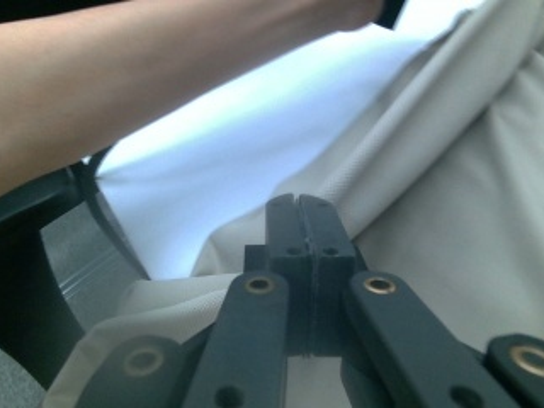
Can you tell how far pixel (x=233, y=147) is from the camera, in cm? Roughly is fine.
Roughly 34 cm.
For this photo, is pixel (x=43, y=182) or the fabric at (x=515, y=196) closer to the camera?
the fabric at (x=515, y=196)
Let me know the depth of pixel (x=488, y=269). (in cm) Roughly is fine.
That's 19 cm.
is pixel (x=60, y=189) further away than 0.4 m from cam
no
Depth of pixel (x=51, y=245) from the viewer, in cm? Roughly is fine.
140 cm, roughly.
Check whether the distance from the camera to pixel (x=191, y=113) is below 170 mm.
no
